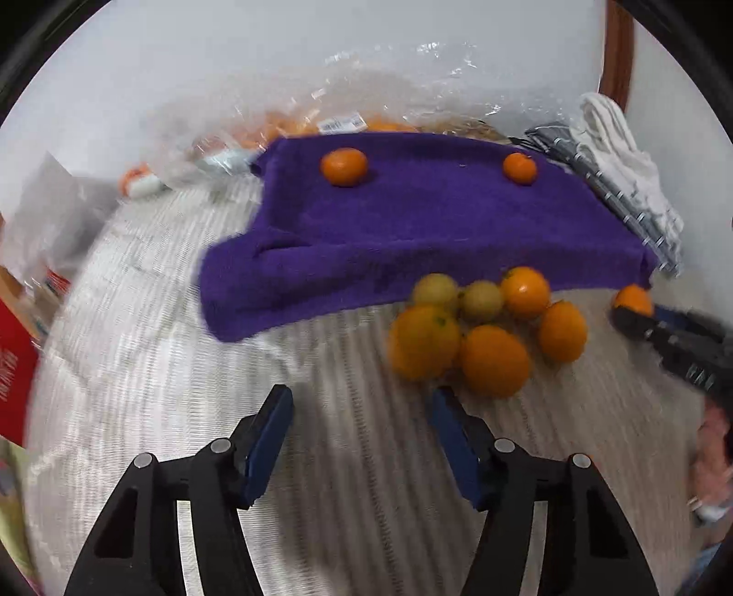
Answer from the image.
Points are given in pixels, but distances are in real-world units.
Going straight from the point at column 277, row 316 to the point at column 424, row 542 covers 12.8 centimetres.
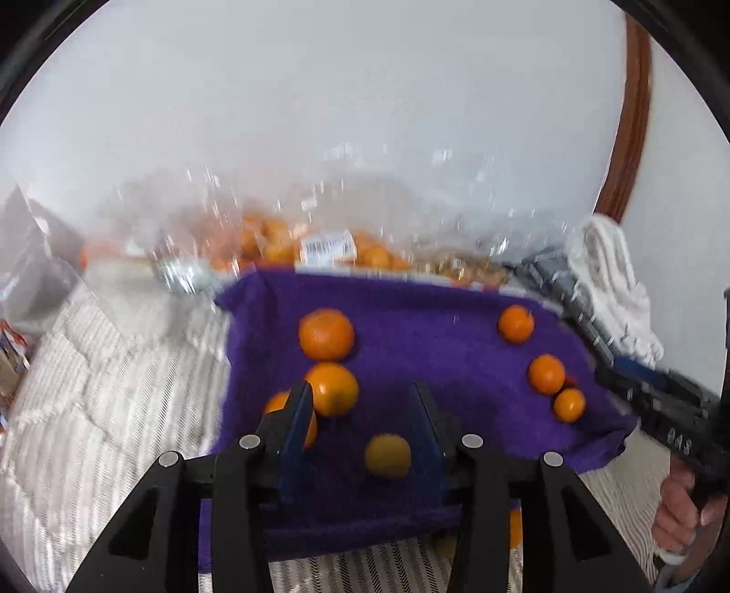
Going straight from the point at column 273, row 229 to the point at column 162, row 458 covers 26.3 centimetres.
